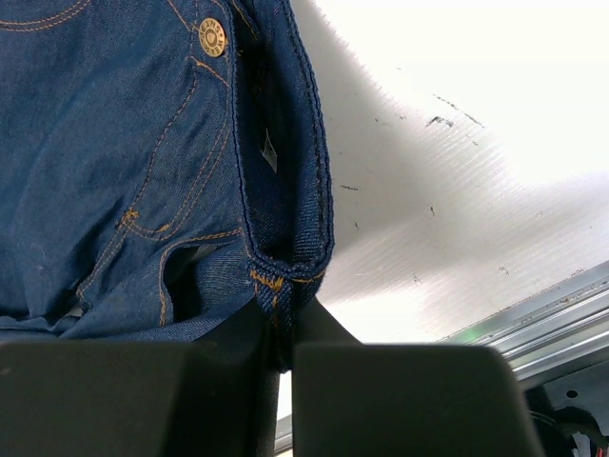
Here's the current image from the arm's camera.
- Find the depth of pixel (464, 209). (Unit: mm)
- 233 mm.
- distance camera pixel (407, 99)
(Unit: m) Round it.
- 0.22 m.
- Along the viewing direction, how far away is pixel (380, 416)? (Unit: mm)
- 30 mm.
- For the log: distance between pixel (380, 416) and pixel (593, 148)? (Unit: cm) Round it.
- 24 cm.
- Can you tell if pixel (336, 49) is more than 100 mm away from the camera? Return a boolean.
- True
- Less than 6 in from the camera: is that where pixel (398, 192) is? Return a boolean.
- False
